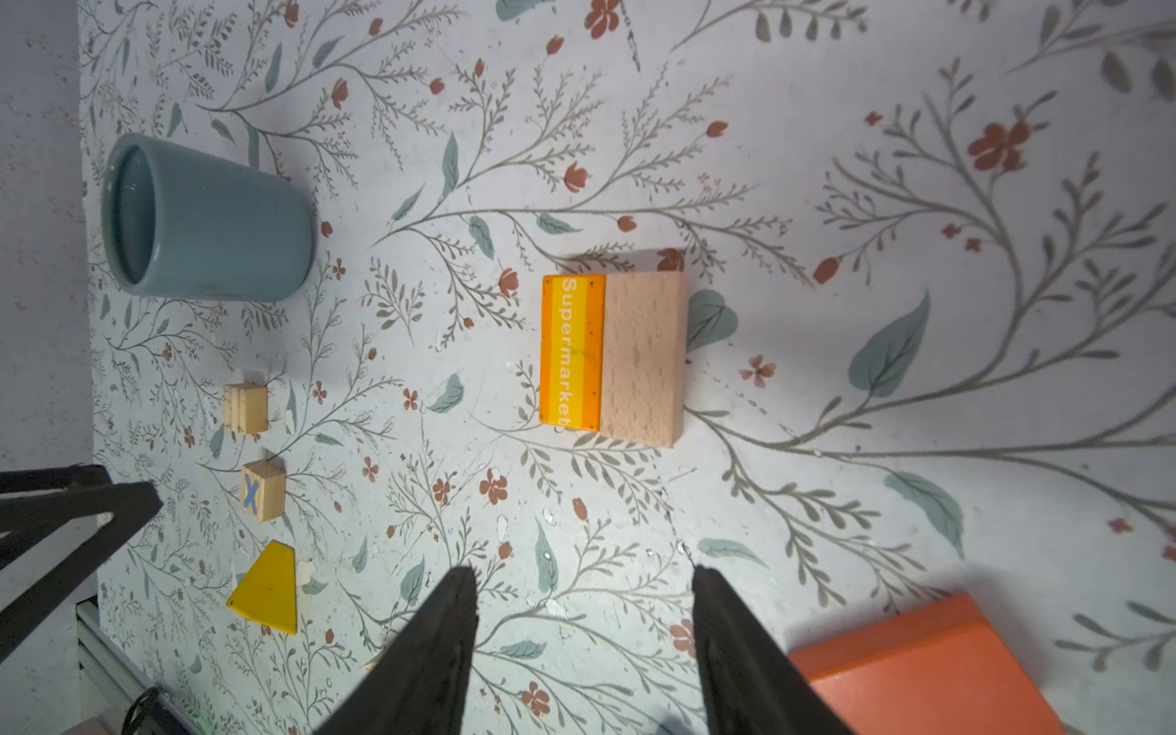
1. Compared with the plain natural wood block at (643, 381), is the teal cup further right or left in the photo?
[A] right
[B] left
B
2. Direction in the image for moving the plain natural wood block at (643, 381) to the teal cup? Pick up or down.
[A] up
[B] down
A
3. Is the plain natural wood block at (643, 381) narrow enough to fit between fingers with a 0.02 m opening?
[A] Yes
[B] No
B
